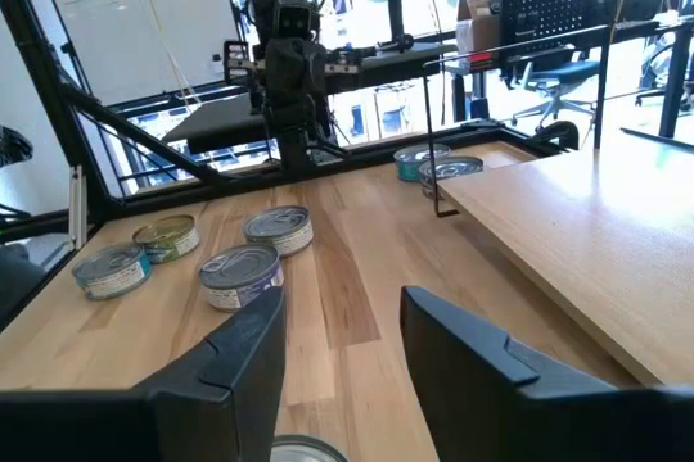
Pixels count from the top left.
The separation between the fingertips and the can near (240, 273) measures 31.8 centimeters.
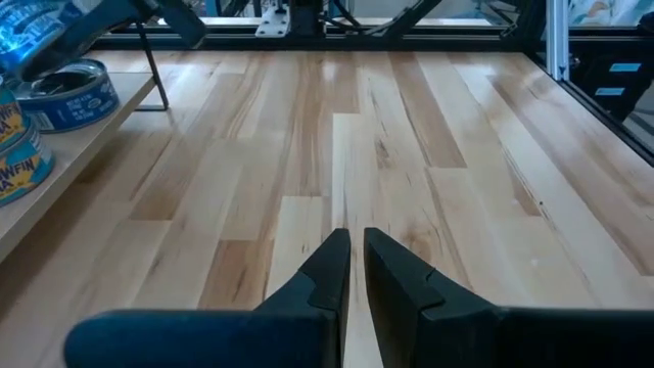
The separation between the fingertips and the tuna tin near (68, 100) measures 30.2 centimeters.
